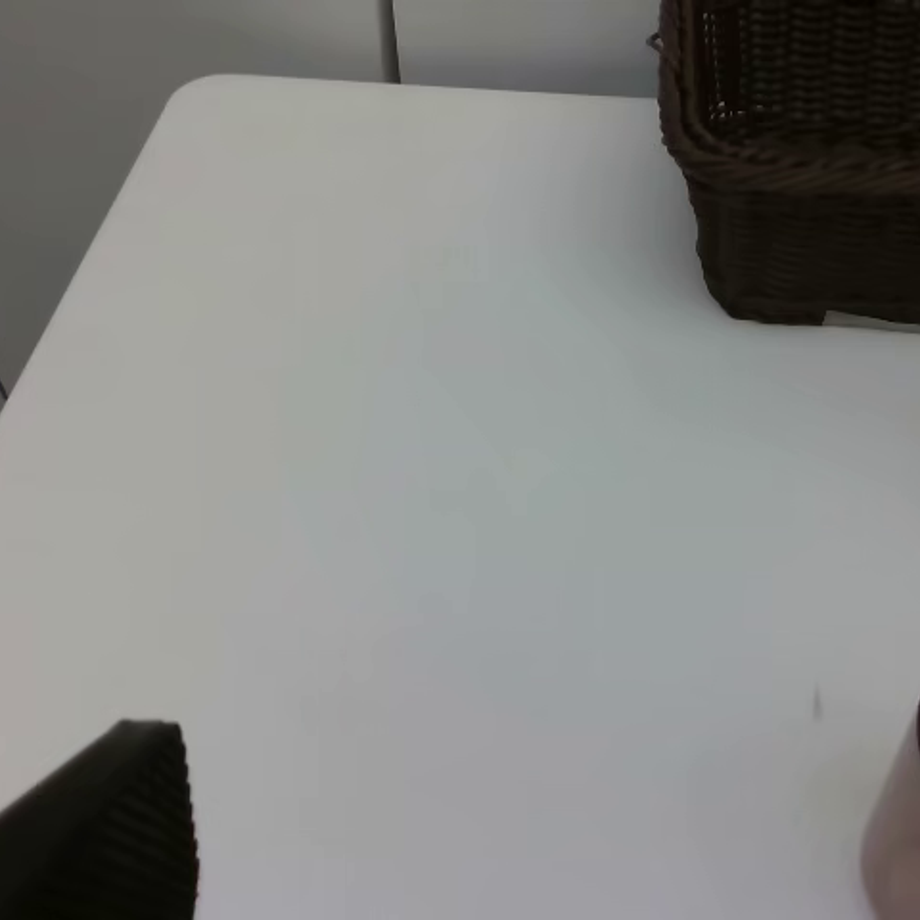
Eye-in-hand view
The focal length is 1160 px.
Suppose a sheet of paper hides the photo's right half. Would most of the deep dark brown basket at pixel (903,161) be hidden?

yes

If the camera pans steadily, which direction, right or left, keeps the deep dark brown basket at pixel (903,161) in view the longest?

right

